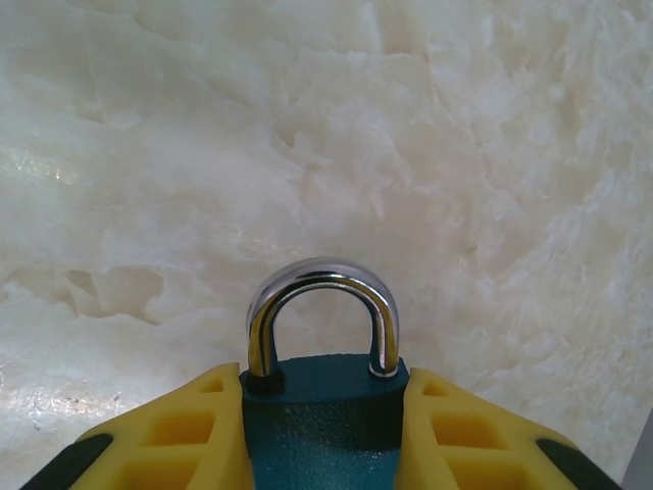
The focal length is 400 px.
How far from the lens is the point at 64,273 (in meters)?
0.17

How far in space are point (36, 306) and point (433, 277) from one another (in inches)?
8.68

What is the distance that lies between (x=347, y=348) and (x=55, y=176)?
6.98 inches

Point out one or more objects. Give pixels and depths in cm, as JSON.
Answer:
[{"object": "teal padlock", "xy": [324, 429], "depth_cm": 8.3}, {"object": "chrome shackle", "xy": [322, 280], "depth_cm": 8.0}]

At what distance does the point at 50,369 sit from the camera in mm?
177

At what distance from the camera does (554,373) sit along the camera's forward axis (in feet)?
1.18

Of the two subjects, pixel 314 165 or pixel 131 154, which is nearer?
pixel 131 154

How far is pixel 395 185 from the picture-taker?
0.24m

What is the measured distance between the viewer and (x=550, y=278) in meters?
0.33

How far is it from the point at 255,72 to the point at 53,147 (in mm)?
93

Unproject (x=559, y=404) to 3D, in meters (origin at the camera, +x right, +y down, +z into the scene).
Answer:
(0.226, 0.147, 0.374)

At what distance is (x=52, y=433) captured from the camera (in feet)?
0.60

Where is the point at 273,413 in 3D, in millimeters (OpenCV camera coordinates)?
(-9, 34, 81)

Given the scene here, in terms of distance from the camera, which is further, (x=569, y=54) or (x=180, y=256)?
(x=569, y=54)

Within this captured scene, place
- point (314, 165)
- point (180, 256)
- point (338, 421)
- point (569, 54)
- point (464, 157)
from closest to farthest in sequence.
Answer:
1. point (338, 421)
2. point (180, 256)
3. point (314, 165)
4. point (464, 157)
5. point (569, 54)

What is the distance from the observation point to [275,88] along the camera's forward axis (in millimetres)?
196

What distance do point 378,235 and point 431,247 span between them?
44 mm

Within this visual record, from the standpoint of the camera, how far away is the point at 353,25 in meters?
0.21
